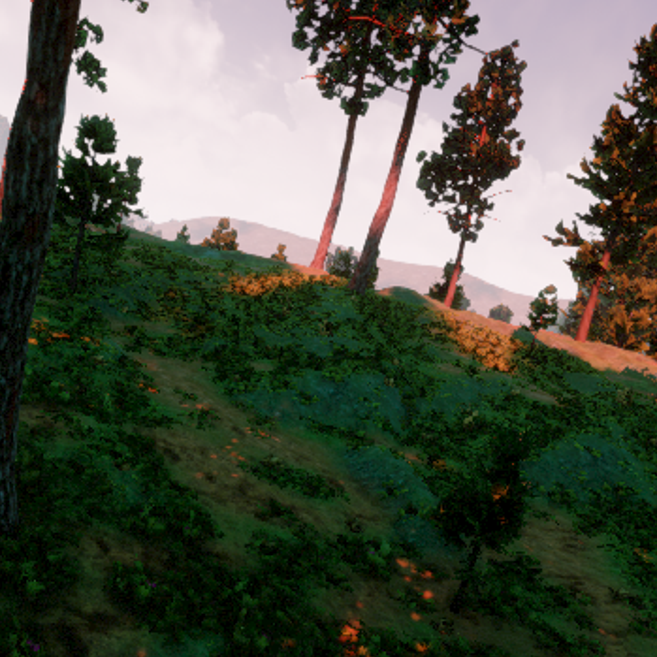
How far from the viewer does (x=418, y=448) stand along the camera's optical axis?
18.7 metres

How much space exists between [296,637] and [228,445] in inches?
267

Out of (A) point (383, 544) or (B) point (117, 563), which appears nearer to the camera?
(B) point (117, 563)

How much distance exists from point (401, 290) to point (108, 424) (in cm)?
2985

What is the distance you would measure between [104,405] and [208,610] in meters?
7.06

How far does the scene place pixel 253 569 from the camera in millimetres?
9830

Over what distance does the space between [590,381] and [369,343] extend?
42.1 feet

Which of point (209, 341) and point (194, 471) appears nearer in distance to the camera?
point (194, 471)

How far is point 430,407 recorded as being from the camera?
22.0 metres

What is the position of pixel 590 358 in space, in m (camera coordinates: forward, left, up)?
(42.67, -17.80, -2.39)

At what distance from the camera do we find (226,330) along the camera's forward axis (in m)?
24.0

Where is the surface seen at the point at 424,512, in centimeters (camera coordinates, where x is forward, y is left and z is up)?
(1347, -219, -427)

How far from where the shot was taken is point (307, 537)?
11476mm

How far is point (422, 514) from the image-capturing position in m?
13.4

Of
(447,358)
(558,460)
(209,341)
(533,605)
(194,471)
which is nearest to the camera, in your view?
(533,605)

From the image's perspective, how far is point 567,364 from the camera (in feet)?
111

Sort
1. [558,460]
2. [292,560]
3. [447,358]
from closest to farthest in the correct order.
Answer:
[292,560] < [558,460] < [447,358]

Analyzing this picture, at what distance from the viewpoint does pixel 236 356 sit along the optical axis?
72.9 feet

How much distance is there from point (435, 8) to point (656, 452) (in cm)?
2268

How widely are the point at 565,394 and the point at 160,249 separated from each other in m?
24.5

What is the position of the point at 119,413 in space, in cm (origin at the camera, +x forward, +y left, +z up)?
(1420, 509, -209)

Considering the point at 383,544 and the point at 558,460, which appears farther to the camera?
the point at 558,460

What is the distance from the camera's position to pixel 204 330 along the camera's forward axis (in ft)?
80.0
